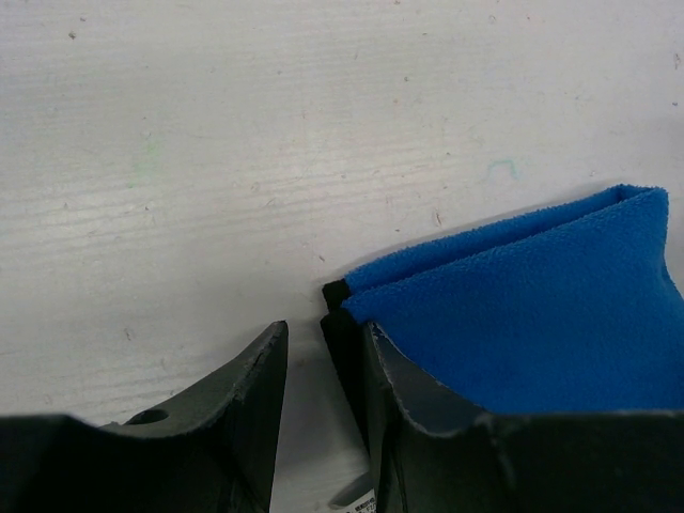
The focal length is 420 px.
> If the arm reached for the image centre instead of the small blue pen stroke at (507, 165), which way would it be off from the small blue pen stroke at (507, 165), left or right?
Left.
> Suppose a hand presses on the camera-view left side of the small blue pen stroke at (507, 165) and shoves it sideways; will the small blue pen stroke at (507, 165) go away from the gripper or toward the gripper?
Away from the gripper.
